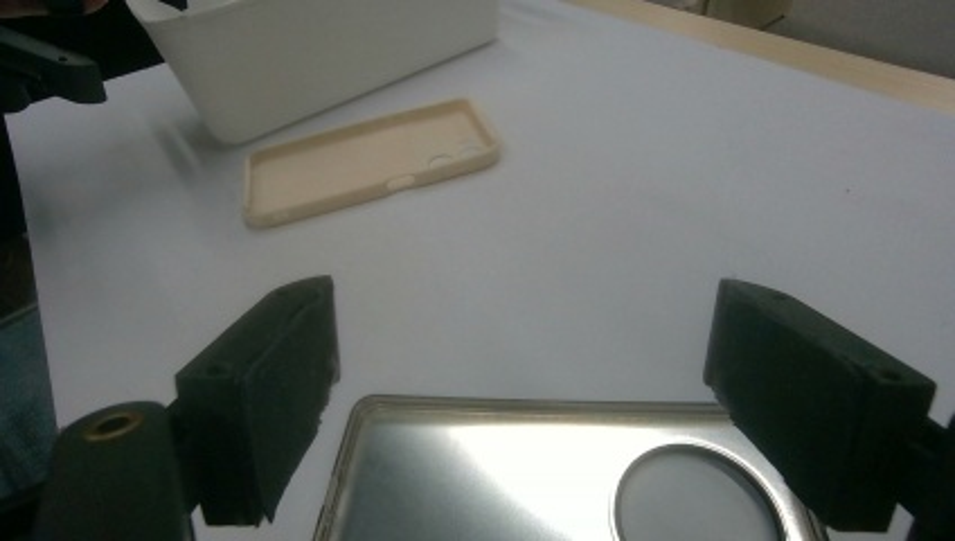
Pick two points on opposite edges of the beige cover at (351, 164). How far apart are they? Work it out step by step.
Physical size ~ 17.0 cm
Edges: (247, 193), (490, 127)
Apparent size = sqrt((490 - 247)**2 + (193 - 127)**2) = 252 px
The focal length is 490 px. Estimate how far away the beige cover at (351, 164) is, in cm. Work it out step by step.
Depth = focal length * physical size / apparent size = 490 * 17.0 / 252 = 33.1 cm
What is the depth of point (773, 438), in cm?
7.9
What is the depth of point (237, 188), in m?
0.33
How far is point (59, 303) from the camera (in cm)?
27.5
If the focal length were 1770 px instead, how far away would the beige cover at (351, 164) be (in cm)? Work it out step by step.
Depth = focal length * physical size / apparent size = 1770 * 17.0 / 252 = 119.4 cm
